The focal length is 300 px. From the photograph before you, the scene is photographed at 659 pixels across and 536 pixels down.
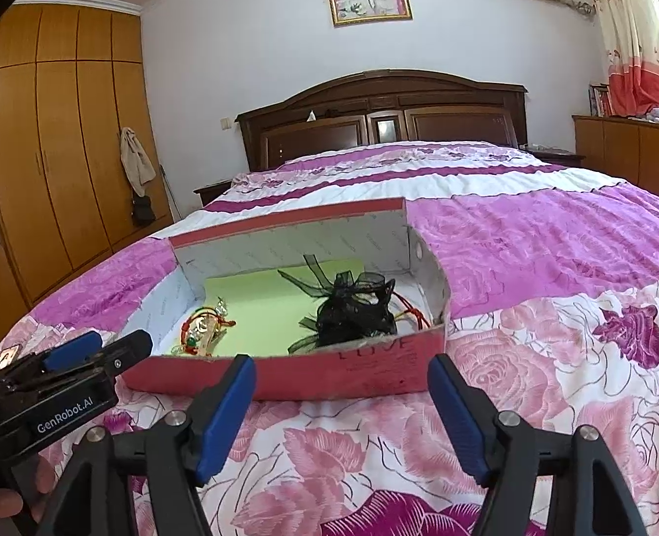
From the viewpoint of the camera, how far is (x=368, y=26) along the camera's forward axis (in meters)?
1.570

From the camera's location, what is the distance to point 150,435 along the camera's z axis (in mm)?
61

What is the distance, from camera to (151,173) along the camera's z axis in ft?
6.774

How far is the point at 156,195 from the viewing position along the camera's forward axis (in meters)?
2.180

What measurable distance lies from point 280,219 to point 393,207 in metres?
0.113

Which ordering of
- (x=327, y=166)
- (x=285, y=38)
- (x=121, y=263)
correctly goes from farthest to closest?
(x=285, y=38) > (x=327, y=166) > (x=121, y=263)

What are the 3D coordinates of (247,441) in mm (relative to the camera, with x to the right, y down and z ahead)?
(-53, 108, 161)

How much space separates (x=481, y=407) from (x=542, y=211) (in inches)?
19.18

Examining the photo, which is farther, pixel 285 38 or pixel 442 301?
pixel 285 38

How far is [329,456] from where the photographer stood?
14.5 centimetres

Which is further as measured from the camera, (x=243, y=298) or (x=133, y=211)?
(x=133, y=211)

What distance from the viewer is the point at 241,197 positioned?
1207 millimetres

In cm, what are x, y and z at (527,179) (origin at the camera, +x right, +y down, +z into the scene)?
(53.7, -24.9, 66.8)

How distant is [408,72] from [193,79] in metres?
1.637

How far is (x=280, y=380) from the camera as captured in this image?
0.580 feet

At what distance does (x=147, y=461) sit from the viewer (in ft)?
0.171

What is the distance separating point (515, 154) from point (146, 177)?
251.8cm

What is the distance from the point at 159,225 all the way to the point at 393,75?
2.116 metres

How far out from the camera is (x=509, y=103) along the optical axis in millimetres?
1585

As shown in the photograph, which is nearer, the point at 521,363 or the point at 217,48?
the point at 521,363

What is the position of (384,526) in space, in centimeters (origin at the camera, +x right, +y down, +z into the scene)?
(2.3, 11.4, 9.5)

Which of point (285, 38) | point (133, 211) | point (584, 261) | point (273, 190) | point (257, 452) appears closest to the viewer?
point (257, 452)

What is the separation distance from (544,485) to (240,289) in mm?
328
